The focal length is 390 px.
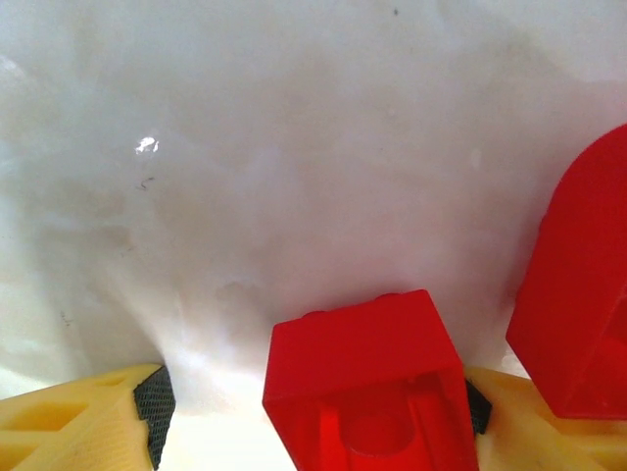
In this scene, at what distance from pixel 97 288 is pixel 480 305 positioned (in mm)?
80

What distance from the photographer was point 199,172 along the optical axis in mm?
68

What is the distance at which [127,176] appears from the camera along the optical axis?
6.9cm

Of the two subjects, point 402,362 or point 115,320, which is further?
point 115,320

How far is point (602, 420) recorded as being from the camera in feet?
0.21

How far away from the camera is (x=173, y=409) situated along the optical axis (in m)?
0.09

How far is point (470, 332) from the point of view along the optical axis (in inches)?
3.31

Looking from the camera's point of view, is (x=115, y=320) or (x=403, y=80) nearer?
(x=403, y=80)

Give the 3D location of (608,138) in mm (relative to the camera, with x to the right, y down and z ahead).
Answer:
(50, -17, 63)

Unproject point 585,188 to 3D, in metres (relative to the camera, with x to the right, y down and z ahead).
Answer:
(0.046, -0.008, 0.063)

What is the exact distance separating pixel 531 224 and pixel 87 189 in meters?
0.08

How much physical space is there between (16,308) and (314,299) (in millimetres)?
65

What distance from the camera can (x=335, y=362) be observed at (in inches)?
2.49

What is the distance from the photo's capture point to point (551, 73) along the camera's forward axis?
0.06 meters

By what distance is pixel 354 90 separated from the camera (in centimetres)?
6.2

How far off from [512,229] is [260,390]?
6.6cm

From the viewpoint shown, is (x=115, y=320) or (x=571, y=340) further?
(x=115, y=320)

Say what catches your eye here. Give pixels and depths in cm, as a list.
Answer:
- red brick [367, 392]: 6.3 cm
